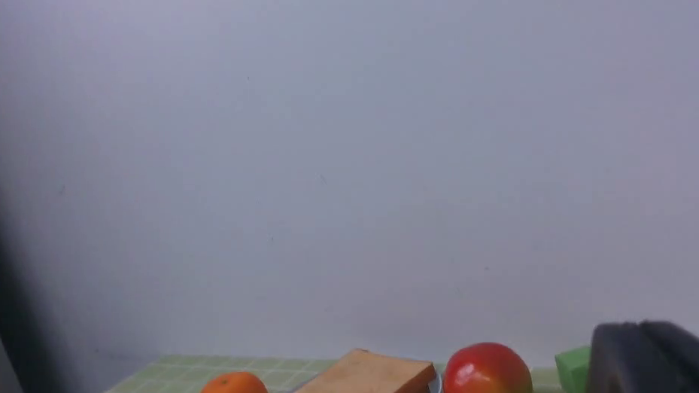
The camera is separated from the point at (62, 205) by forty-one inches.
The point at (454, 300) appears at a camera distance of twenty-eight inches.
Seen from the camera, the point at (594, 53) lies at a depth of twenty-two inches.
